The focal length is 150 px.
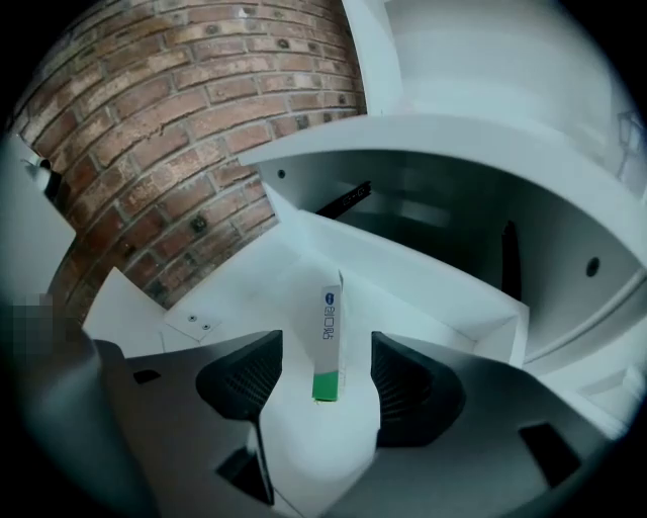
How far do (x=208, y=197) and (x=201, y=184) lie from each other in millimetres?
32

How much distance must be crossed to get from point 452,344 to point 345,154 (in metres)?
0.38

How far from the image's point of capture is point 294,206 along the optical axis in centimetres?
28.0

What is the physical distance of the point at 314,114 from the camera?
346mm

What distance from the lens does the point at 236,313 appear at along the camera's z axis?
0.24m

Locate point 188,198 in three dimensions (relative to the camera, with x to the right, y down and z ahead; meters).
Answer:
(-0.280, -0.121, 0.243)

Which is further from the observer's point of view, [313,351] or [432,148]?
[313,351]

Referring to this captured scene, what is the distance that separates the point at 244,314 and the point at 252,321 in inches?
0.97

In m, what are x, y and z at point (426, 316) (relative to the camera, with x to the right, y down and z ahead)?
(0.134, 0.077, 0.173)

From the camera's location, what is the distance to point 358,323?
193mm

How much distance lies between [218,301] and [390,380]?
0.840ft

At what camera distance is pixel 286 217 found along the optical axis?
0.910ft

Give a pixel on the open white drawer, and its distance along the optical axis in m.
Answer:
(425, 305), 0.170 m

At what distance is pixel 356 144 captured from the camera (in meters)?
0.07

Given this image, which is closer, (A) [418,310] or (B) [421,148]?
(B) [421,148]

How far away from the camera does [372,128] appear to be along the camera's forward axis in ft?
0.20

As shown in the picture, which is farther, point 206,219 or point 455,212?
point 455,212

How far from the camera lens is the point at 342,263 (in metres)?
0.26
